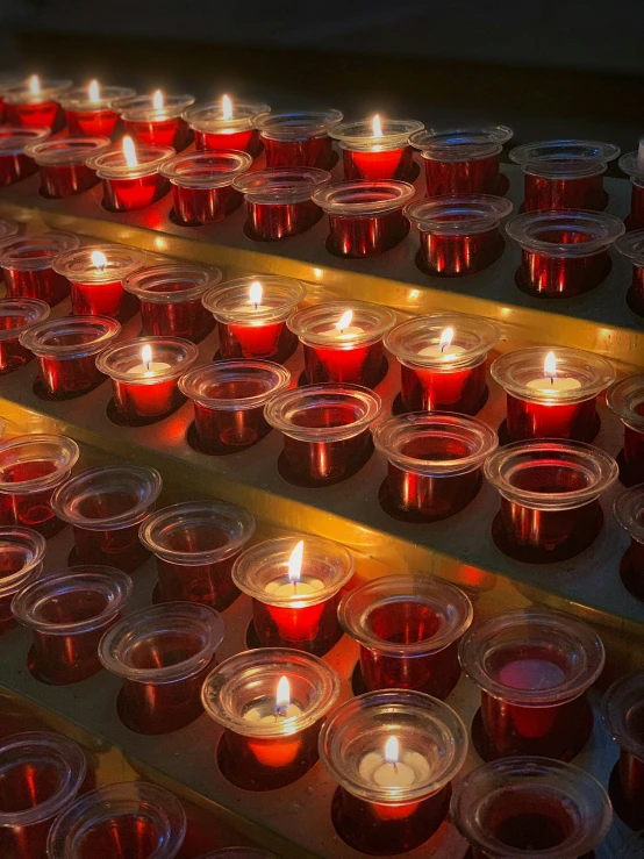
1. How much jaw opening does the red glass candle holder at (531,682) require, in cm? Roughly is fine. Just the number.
7
